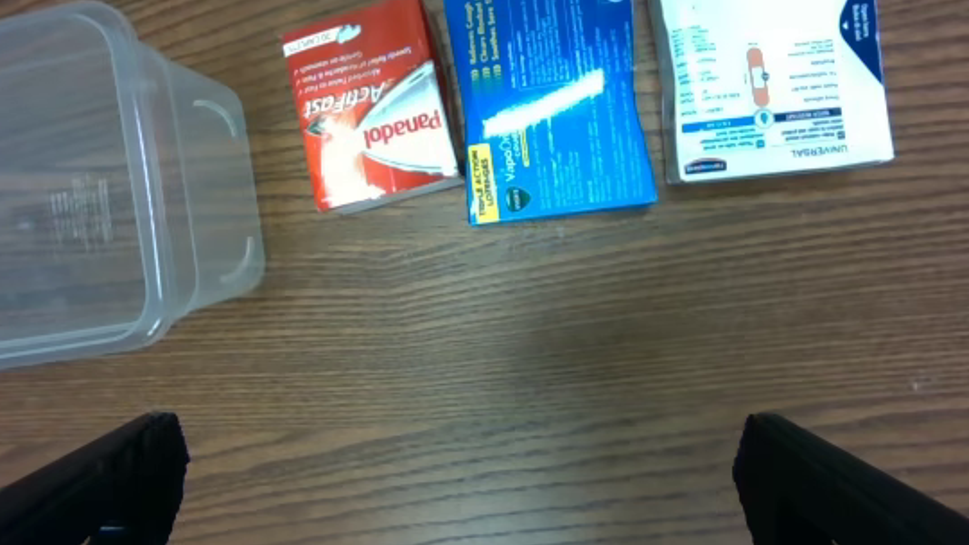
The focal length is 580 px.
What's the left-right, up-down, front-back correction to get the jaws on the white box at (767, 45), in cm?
Right by 12.3 cm; up by 4.4 cm; forward by 16.7 cm
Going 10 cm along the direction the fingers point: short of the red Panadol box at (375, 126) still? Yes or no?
Yes
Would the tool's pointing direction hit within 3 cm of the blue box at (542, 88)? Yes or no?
No
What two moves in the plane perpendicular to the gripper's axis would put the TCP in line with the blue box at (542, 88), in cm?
Right by 3.8 cm; up by 2.4 cm
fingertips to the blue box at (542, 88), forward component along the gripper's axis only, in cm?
About 18.3 cm
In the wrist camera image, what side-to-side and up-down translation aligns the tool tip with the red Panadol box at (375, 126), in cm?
Left by 3.7 cm; up by 0.5 cm
